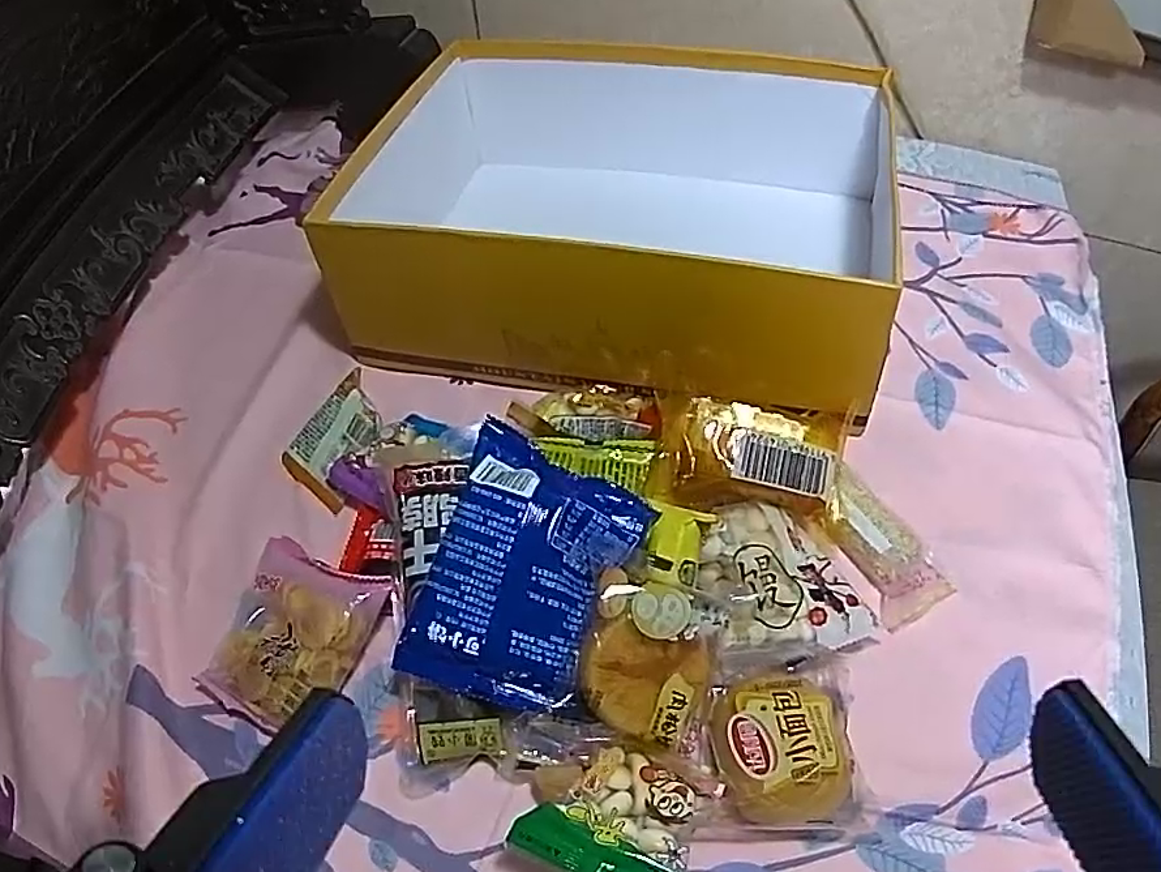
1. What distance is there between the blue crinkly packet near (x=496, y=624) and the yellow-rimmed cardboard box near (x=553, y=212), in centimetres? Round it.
35 centimetres
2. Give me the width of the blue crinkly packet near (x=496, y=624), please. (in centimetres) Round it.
7 centimetres
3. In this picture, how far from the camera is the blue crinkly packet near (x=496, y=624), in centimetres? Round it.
33 centimetres
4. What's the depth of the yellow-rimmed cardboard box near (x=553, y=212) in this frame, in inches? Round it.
22 inches
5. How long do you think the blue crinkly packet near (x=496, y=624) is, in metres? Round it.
0.11 metres
